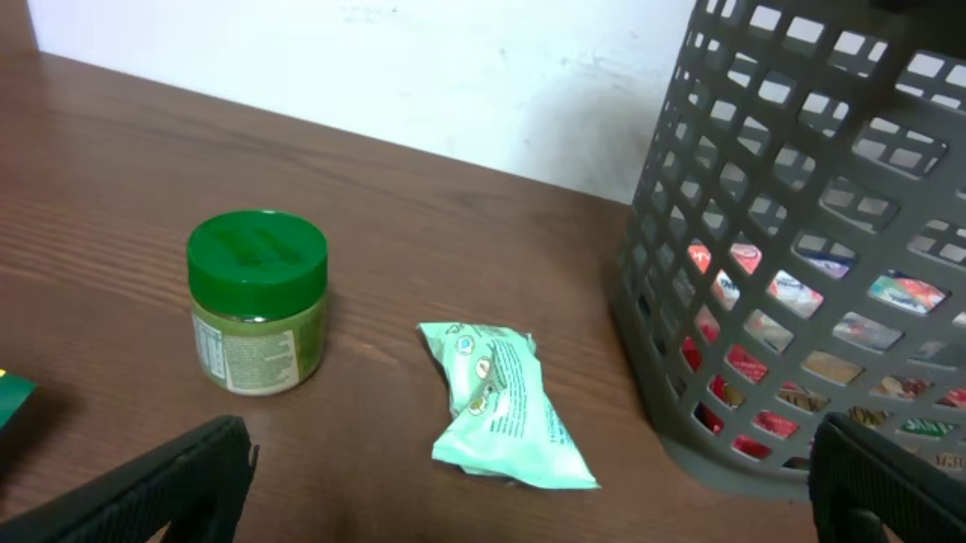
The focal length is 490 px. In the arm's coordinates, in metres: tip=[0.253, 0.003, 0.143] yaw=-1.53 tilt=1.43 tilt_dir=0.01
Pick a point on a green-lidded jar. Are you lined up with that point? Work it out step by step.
Green-lidded jar: pixel (260, 248)
Spot straight below the gripper: below the image
Offset right in the image: about -0.099 m
Offset up in the image: about 0.148 m
Image right, in the arm's axes = (cos(yaw), sin(yaw)) = (cos(-1.53), sin(-1.53)) = (0.041, -0.999)
Image up, in the arm's axes = (-sin(yaw), cos(yaw)) = (0.999, 0.041)
Move = offset right * image right + offset up * image up = -0.099 * (0.041, -0.999) + 0.148 * (0.999, 0.041) = (0.144, 0.105) m
Goal = tip + move = (0.253, 0.003) + (0.144, 0.105) = (0.397, 0.108) m
Distance to move = sqrt(0.144^2 + 0.105^2) = 0.178 m
Lined up (within 0.02 m)? 0.178 >= 0.02, so no
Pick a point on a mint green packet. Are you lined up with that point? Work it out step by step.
Mint green packet: pixel (504, 438)
Spot straight below the gripper: below the image
Offset right in the image: about 0.038 m
Offset up in the image: about 0.093 m
Image right, in the arm's axes = (cos(yaw), sin(yaw)) = (cos(-1.53), sin(-1.53)) = (0.041, -0.999)
Image up, in the arm's axes = (-sin(yaw), cos(yaw)) = (0.999, 0.041)
Move = offset right * image right + offset up * image up = 0.038 * (0.041, -0.999) + 0.093 * (0.999, 0.041) = (0.094, -0.034) m
Goal = tip + move = (0.253, 0.003) + (0.094, -0.034) = (0.347, -0.031) m
Distance to move = sqrt(0.094^2 + (-0.034)^2) = 0.100 m
Lined up (within 0.02 m)? 0.100 >= 0.02, so no
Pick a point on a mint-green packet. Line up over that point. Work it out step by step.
Mint-green packet: pixel (15, 385)
Spot straight below the gripper: below the image
Offset right in the image: about -0.169 m
Offset up in the image: about 0.076 m
Image right, in the arm's axes = (cos(yaw), sin(yaw)) = (cos(-1.53), sin(-1.53)) = (0.041, -0.999)
Image up, in the arm's axes = (-sin(yaw), cos(yaw)) = (0.999, 0.041)
Move = offset right * image right + offset up * image up = -0.169 * (0.041, -0.999) + 0.076 * (0.999, 0.041) = (0.069, 0.172) m
Goal = tip + move = (0.253, 0.003) + (0.069, 0.172) = (0.322, 0.175) m
Distance to move = sqrt(0.069^2 + 0.172^2) = 0.185 m
Lined up before moving (within 0.02 m)? 0.185 >= 0.02, so no
